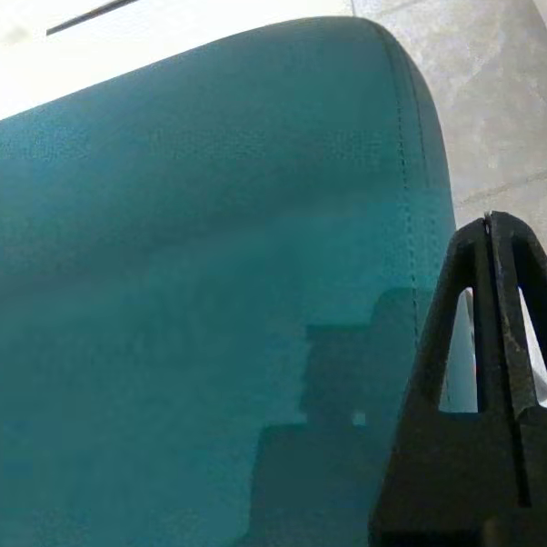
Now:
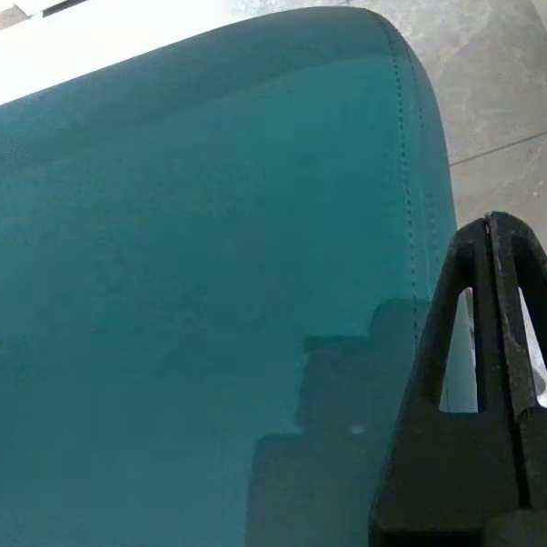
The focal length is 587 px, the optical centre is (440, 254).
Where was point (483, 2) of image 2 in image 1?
[496, 27]
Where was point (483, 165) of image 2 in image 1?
[497, 201]
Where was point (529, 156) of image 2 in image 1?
[545, 193]
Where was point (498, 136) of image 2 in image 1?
[513, 171]
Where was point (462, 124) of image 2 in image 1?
[474, 157]
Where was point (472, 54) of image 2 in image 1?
[484, 83]
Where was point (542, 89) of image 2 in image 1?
out of view
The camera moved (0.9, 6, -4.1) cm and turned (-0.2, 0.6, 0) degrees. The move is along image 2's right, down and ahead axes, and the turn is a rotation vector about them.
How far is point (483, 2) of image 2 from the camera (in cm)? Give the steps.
Same point in image 1: (496, 27)
Lens distortion: small
With the camera's turn undone = (496, 27) rotated by (0.2, -0.6, 0) degrees = (490, 25)
Disparity in y = 25 − 2 = 23 px
Pixels from centre = 25 − 254 = -229 px
Depth = (focal length × move down − pixels from centre × move ahead) / disparity = (587 × 6 − (-229) × (-4.1)) / 23 = (3522 − 938.9) / 23 = 2583.1 / 23 = 112.3 cm
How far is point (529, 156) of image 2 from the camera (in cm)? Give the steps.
Same point in image 1: (545, 193)
Lens distortion: small
With the camera's turn undone = (545, 193) rotated by (0.2, -0.6, 0) degrees = (539, 191)
Disparity in y = 191 − 156 = 35 px
Pixels from centre = 191 − 254 = -63 px
Depth = (focal length × move down − pixels from centre × move ahead) / disparity = (587 × 6 − (-63) × (-4.1)) / 35 = (3522 − 258.3) / 35 = 3263.7 / 35 = 93.2 cm
